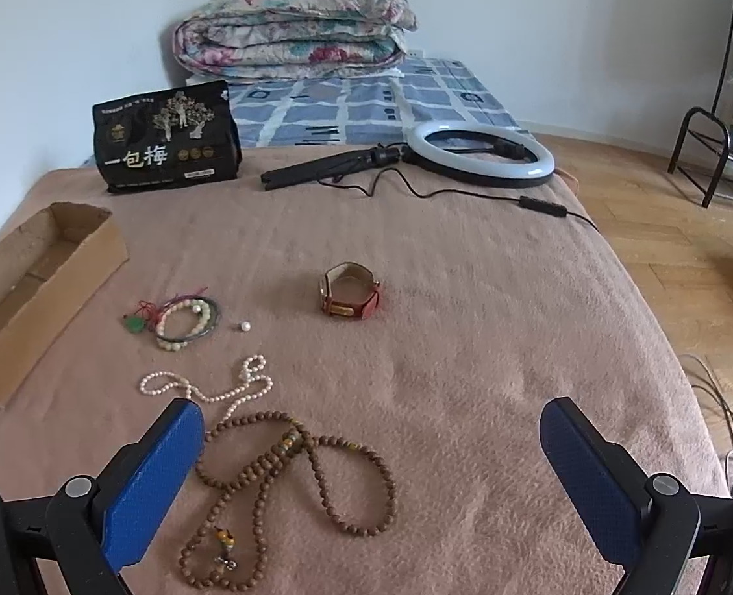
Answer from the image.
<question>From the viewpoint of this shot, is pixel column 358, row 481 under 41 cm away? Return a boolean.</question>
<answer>true</answer>
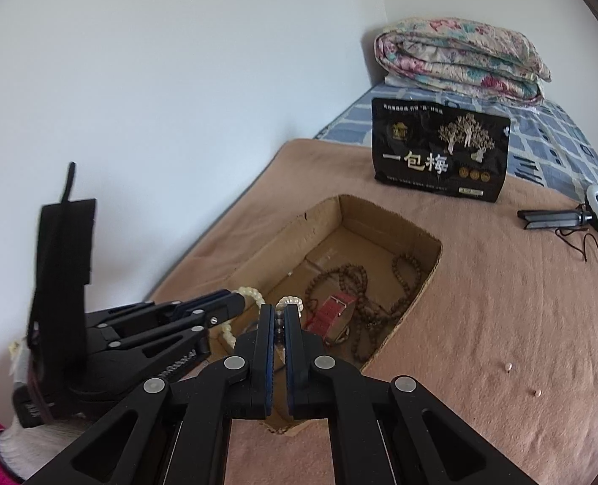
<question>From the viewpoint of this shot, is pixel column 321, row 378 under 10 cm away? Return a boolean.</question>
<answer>true</answer>
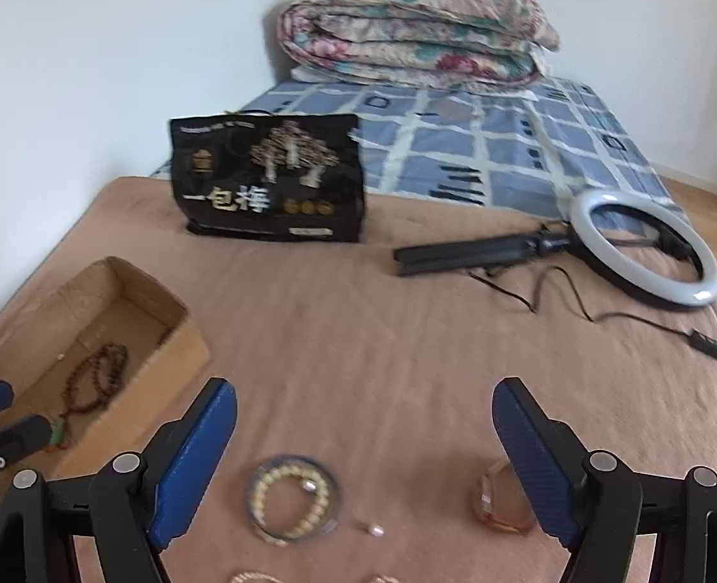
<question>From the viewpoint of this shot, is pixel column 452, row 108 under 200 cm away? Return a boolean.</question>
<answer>true</answer>
